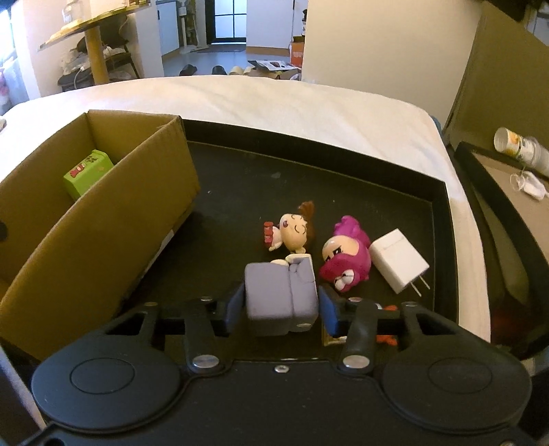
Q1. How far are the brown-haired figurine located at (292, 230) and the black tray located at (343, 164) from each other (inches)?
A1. approx. 4.9 inches

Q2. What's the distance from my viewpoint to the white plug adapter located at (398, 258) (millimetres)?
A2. approx. 194 millimetres

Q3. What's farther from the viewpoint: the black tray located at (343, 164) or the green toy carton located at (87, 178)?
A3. the black tray

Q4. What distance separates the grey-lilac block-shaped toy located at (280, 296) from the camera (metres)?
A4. approx. 0.128 metres

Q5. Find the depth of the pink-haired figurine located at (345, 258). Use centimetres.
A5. approx. 17.7 centimetres

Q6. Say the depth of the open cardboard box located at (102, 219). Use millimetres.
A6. approx. 124 millimetres

